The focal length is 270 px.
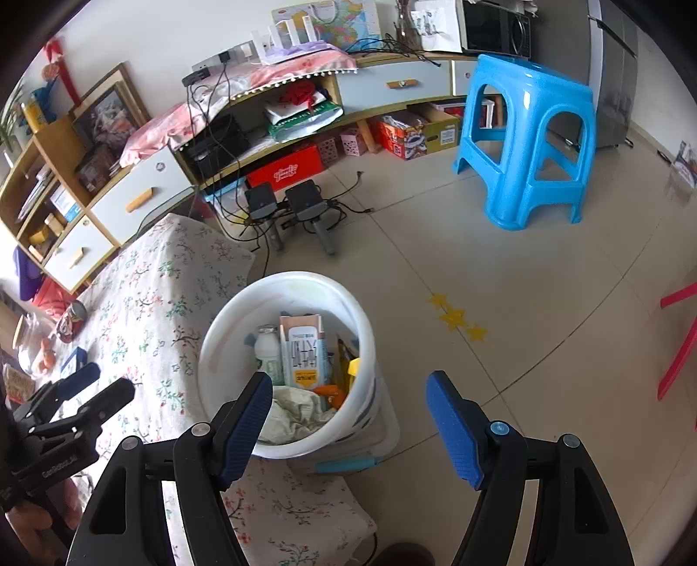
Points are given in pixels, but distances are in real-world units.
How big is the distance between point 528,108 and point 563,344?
547mm

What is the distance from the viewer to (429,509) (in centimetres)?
36.8

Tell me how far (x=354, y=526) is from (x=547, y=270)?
69.6cm

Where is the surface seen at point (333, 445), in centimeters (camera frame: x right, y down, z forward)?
(-2.3, 19.8, 34.6)

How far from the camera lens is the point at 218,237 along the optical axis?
0.496 meters

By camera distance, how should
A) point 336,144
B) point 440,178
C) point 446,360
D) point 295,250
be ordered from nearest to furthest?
1. point 446,360
2. point 295,250
3. point 440,178
4. point 336,144

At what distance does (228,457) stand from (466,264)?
65.3cm

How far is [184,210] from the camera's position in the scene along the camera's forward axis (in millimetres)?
618

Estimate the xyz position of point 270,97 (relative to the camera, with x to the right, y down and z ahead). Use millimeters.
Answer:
(-289, -759, 724)

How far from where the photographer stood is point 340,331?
0.334 meters

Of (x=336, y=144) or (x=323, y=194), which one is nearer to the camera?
(x=323, y=194)

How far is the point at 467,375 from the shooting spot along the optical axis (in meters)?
0.482

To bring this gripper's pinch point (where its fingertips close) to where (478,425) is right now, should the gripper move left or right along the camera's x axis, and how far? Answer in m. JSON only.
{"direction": "right", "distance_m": 0.041}

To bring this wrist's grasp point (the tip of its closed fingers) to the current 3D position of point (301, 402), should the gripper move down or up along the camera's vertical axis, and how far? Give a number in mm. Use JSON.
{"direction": "down", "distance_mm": 64}

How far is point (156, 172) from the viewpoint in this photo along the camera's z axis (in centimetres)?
59.4

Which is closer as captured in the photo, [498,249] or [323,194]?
[498,249]

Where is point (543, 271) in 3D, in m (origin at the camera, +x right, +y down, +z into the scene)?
(0.497, -0.090, 0.558)

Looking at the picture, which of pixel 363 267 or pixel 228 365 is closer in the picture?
pixel 228 365

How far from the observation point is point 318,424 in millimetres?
267

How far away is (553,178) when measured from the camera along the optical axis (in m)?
0.708

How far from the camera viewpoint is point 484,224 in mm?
671

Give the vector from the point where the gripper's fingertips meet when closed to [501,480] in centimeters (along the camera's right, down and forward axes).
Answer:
(3.8, 0.9, -7.9)

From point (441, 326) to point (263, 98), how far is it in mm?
962

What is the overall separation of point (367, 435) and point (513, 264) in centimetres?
54.1

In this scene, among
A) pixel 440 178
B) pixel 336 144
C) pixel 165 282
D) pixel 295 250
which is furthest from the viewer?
pixel 336 144

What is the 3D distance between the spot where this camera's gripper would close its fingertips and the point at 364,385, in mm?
82

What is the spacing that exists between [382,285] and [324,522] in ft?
1.658
